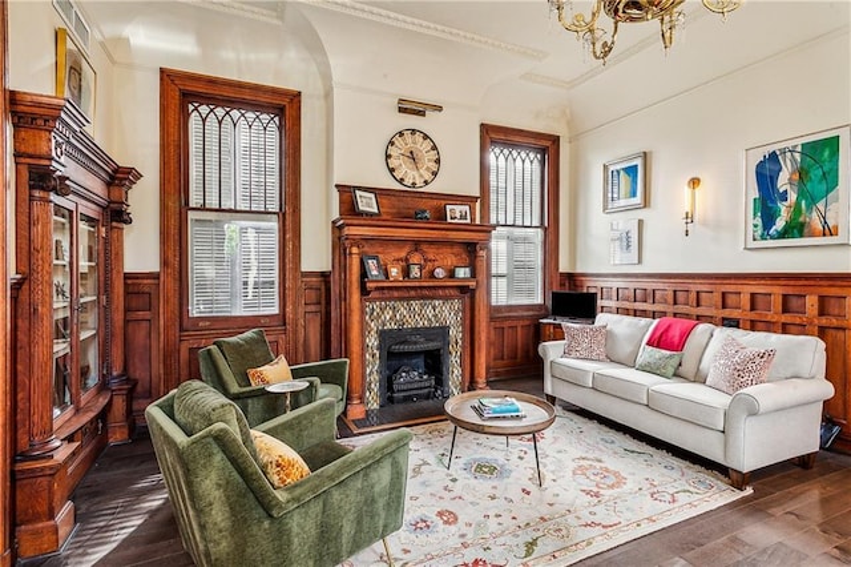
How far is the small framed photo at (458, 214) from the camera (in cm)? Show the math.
Opposite edges: (445, 214), (471, 214)
Real span ≈ 28.5 cm
Span in pixels = 471 − 445 = 26 px
Focal length ≈ 440 px
Distance from the camera = focal length × real span / span in pixels = 440 × 28.5 / 26 = 482.3 cm
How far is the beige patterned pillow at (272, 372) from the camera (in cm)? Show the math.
Opposite edges: (249, 381), (289, 366)
Real span ≈ 34.3 cm
Span in pixels = √((289 − 249)² + (381 − 366)²) = 43 px
Distance from the camera = focal length × real span / span in pixels = 440 × 34.3 / 43 = 351.0 cm
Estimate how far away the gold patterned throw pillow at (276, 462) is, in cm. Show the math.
Opposite edges: (253, 429), (284, 488)
Real span ≈ 27.2 cm
Span in pixels = √((284 − 253)² + (488 − 429)²) = 67 px
Distance from the camera = focal length × real span / span in pixels = 440 × 27.2 / 67 = 178.6 cm
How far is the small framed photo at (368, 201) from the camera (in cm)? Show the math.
Opposite edges: (353, 201), (378, 201)
Real span ≈ 24.5 cm
Span in pixels = 378 − 353 = 25 px
Distance from the camera = focal length × real span / span in pixels = 440 × 24.5 / 25 = 431.2 cm
